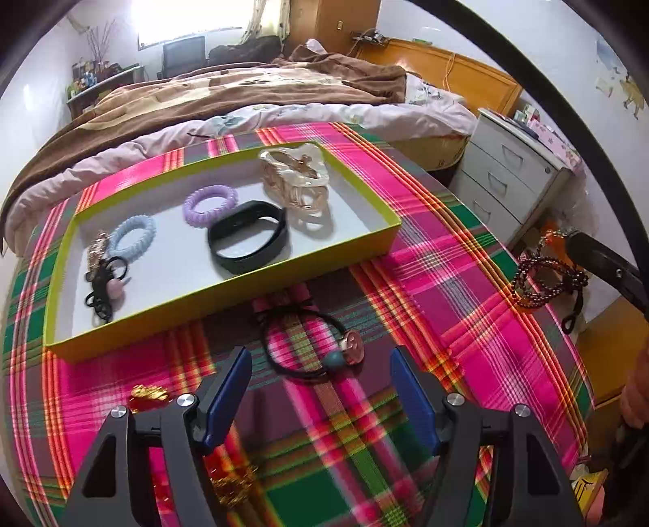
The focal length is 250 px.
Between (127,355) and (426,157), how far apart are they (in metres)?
1.033

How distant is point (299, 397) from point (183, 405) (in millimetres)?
75

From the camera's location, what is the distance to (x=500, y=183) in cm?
73.6

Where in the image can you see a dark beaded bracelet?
(543, 280)

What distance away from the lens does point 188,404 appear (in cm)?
6.9

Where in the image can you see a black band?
(248, 239)

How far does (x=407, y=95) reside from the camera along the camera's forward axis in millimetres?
896

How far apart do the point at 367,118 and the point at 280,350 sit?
0.747 metres

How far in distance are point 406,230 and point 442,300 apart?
0.256 feet

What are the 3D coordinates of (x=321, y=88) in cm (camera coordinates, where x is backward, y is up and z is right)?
(-76.4, 76.9, 0.0)

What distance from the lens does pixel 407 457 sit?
113 mm

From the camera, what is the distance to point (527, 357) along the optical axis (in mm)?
156

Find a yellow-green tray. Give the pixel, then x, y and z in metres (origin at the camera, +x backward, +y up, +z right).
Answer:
(364,195), at (-0.202, 0.076, 0.037)

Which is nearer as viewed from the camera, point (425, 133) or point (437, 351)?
point (437, 351)

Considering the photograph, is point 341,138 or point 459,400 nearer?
point 459,400

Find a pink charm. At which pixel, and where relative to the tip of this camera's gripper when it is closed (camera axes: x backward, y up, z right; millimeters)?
(353, 347), offset (-8, -2, 18)

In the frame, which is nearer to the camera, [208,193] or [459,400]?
[459,400]

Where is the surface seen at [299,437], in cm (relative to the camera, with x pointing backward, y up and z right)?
(-11.7, -8.4, -1.2)

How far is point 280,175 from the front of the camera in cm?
18.8

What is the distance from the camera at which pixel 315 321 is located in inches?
6.28

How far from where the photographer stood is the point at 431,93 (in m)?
0.826
